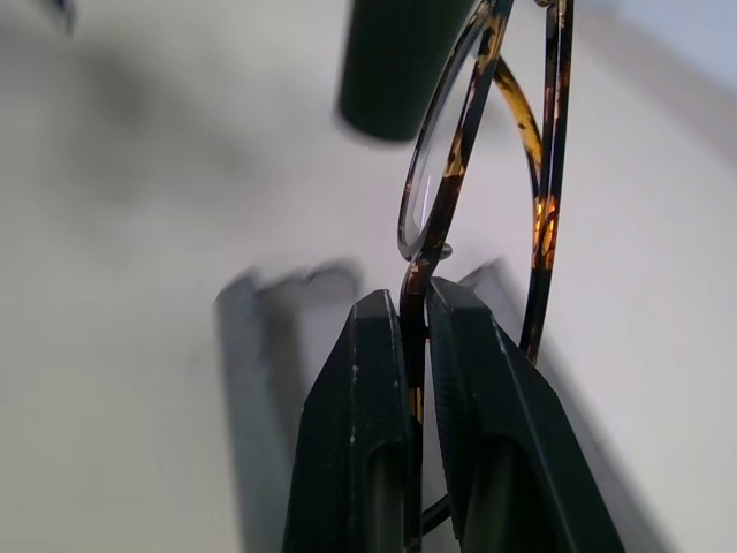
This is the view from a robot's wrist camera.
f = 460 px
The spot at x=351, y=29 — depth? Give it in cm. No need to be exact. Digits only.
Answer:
26
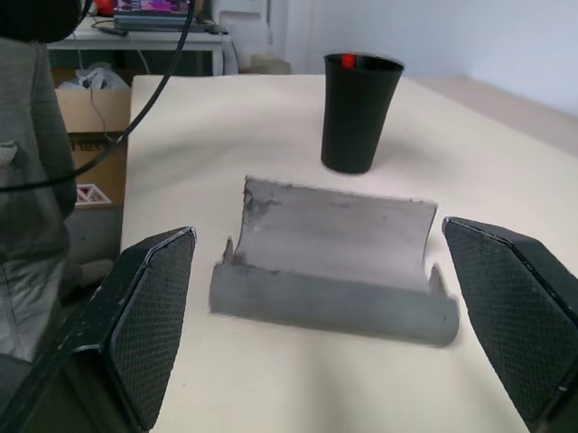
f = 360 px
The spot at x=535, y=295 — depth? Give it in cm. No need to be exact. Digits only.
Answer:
6
